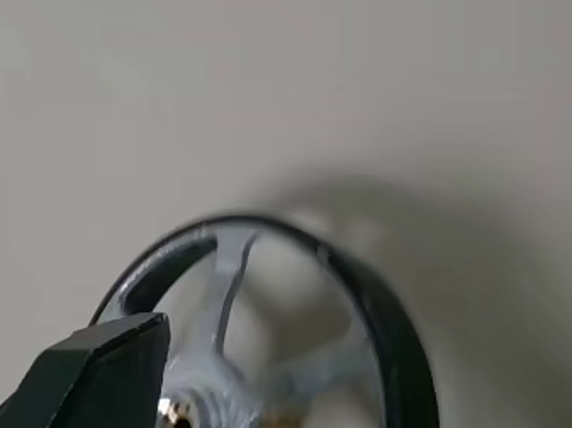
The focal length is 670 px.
Distance of the rotor at <265, 427> from the lens? Use cm. Looks like 12.6 cm.
Tell me the distance from the camera to point <532, 255>. Use cm. About 11.7 cm from the camera.
what is distance between the rotor at <265, 427> and point <530, 253>
Use cm. 5.9 cm or so.
